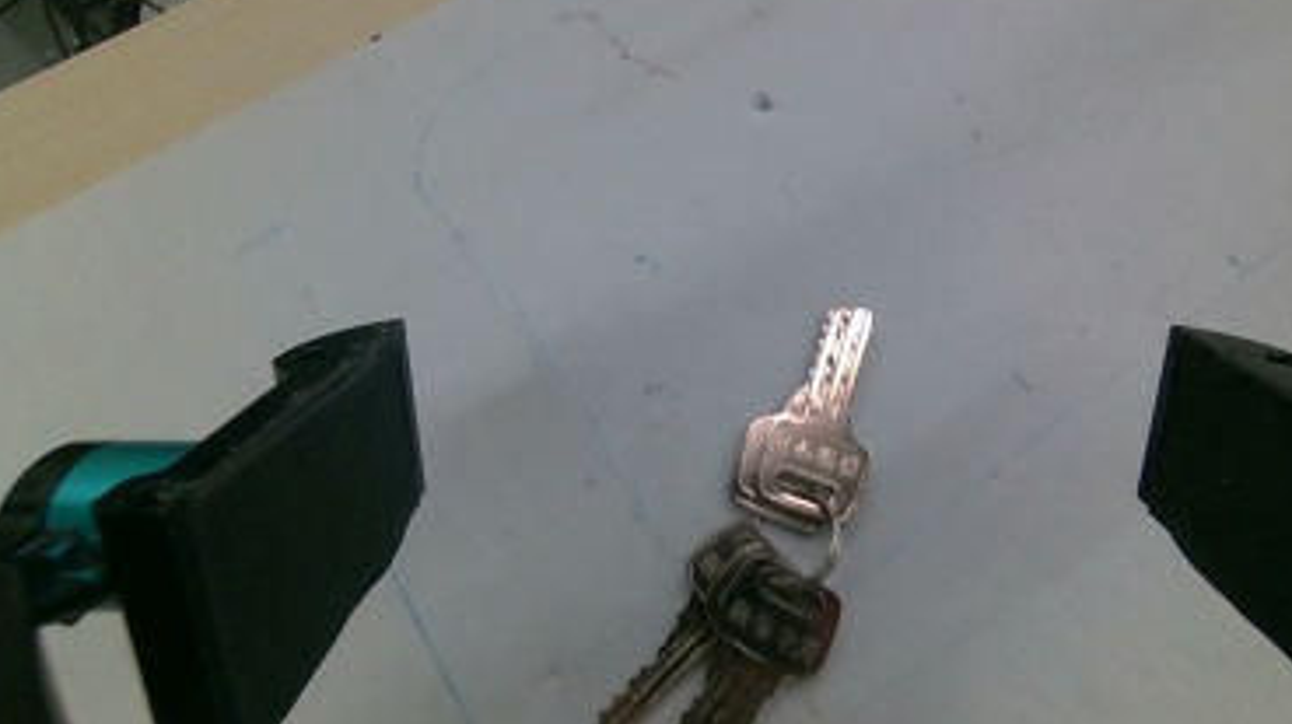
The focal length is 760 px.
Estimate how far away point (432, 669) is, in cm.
15.8
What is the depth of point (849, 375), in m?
0.180
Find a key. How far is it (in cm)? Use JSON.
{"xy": [803, 459], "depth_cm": 17.1}
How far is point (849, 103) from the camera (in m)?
0.212
